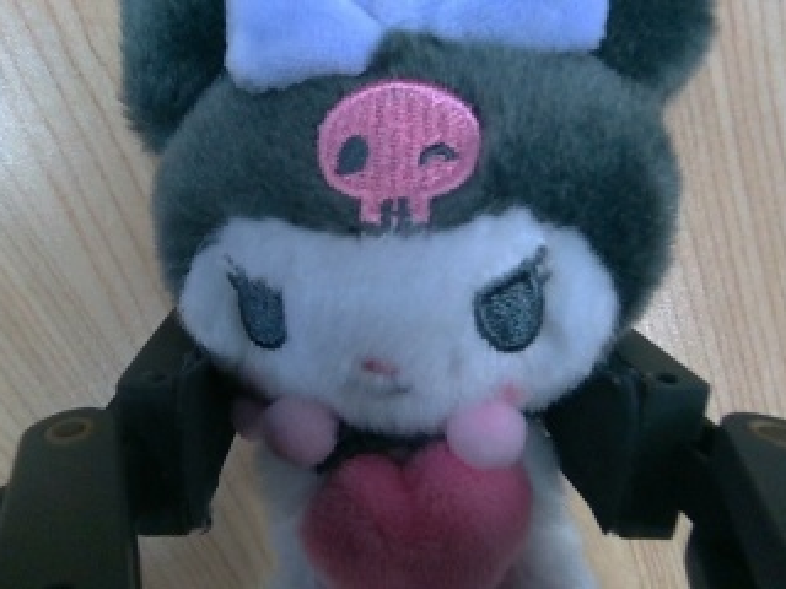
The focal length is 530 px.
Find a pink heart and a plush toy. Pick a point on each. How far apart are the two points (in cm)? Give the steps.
Pink heart: at (413, 523), depth ≈ 6.9 cm
Plush toy: at (418, 182), depth ≈ 6.1 cm
Offset across the image ≈ 4.3 cm
Depth offset = 6.9 - 6.1 = 0.8 cm
Straight-line distance = √(offset across the image² + depth offset²) = √(4.3² + 0.8²) = 4.4 cm
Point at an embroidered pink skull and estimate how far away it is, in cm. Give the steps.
Location: (399, 133)
Opposite edges: (350, 196), (452, 93)
Apparent size = √((452 - 350)² + (196 - 93)²) = 145 px
True size ≈ 1.6 cm
Depth = focal length × true size / apparent size = 530 × 1.6 / 145 = 5.8 cm
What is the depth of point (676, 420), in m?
0.069
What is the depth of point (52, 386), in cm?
11.5
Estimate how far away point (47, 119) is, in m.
0.103
